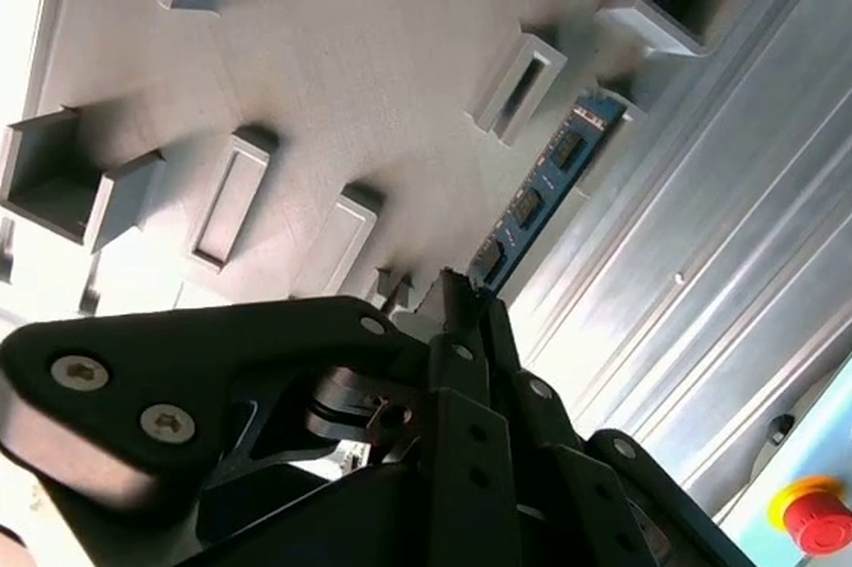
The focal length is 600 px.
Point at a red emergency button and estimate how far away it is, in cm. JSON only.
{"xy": [820, 522], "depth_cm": 26.8}
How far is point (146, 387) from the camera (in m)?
0.078
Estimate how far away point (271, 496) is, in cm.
9.7
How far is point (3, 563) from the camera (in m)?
0.087
